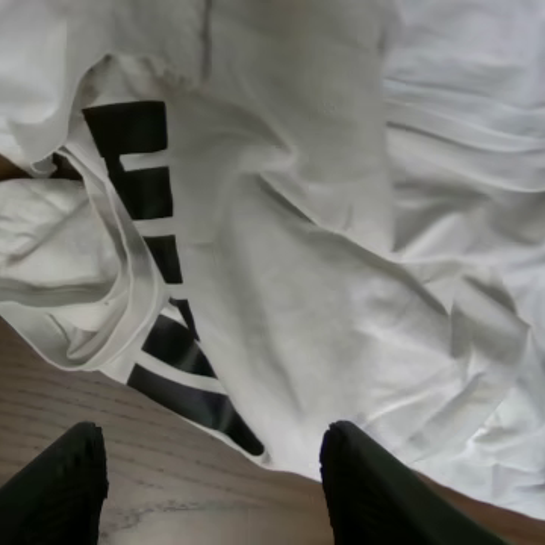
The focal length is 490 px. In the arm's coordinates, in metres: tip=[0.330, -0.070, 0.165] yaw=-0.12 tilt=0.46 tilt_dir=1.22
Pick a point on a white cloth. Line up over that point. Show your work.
White cloth: at (432, 221)
Spot straight below the gripper: (179, 335)
Error right in the picture ≈ 0.143 m
Error up in the picture ≈ 0.063 m
Picture right, in the arm's axes = (cos(yaw), sin(yaw)) = (cos(-0.12), sin(-0.12)) = (0.993, -0.120)
Picture up, in the arm's axes = (-sin(yaw), cos(yaw)) = (0.120, 0.993)
Move = error right * picture right + error up * picture up = 0.143 * (0.993, -0.120) + 0.063 * (0.120, 0.993) = (0.150, 0.045) m
Goal = tip + move = (0.330, -0.070) + (0.150, 0.045) = (0.480, -0.025) m
Distance to move = sqrt(0.150^2 + 0.045^2) = 0.157 m
Lined up before the move (within 0.02 m)? 0.157 >= 0.02, so no
